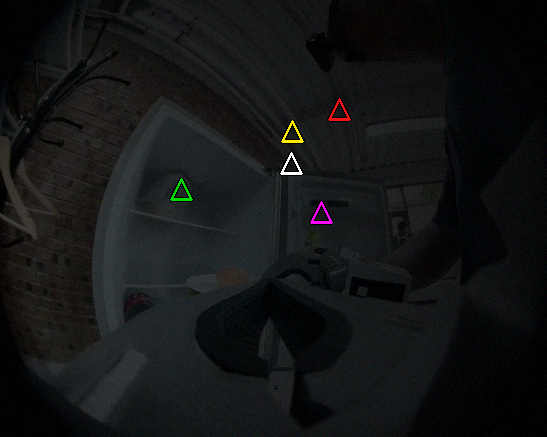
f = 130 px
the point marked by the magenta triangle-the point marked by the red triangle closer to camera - the point marked by the magenta triangle
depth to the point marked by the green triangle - 0.43 m
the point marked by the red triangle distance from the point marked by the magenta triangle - 1.77 m
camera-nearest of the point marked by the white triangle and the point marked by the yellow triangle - the point marked by the yellow triangle
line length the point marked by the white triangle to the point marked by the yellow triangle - 0.66 m
